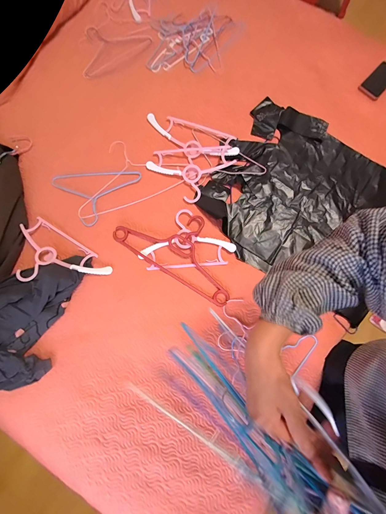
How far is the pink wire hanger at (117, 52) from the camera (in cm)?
87.4
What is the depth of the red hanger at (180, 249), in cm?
69.5
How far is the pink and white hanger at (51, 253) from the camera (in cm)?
67.4
